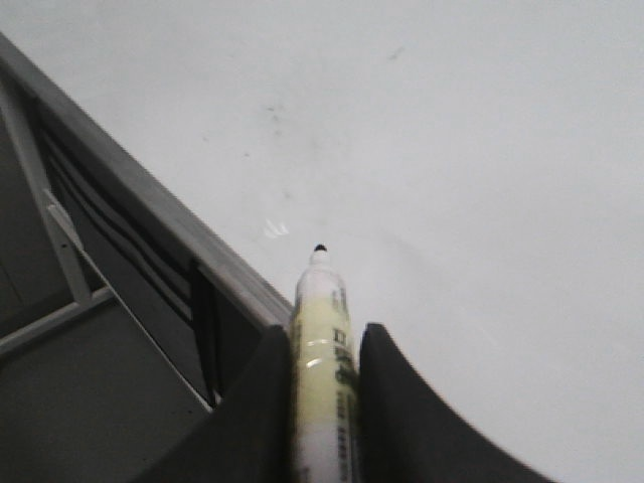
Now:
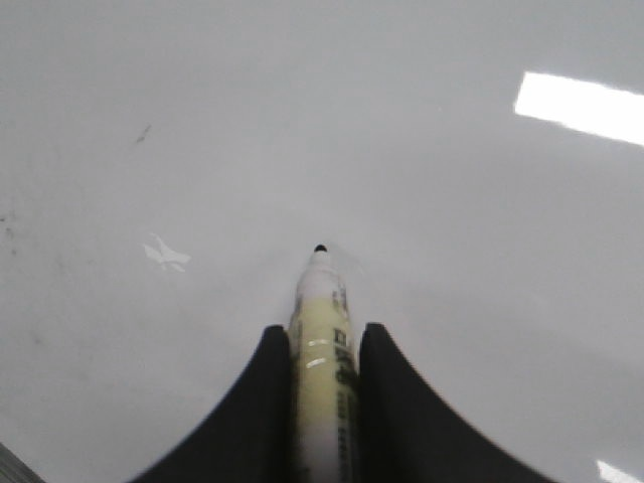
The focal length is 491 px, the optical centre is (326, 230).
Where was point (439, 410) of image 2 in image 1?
on the gripper
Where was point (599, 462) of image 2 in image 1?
out of view
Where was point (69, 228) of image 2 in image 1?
[324, 119]
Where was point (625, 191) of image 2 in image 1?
out of view
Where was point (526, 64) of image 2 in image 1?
out of view
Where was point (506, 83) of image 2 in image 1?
out of view
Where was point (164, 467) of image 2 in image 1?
on the gripper
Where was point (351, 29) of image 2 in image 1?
out of view
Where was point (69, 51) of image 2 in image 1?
out of view
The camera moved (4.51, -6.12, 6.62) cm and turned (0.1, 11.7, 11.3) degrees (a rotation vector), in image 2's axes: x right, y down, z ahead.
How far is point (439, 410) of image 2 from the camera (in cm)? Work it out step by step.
Match in image 1: it moves with the camera, so can't triangulate
Depth ≈ 8.0 cm
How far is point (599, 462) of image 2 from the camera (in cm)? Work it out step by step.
Match in image 1: out of view, so can't triangulate
Depth ≈ 15.4 cm
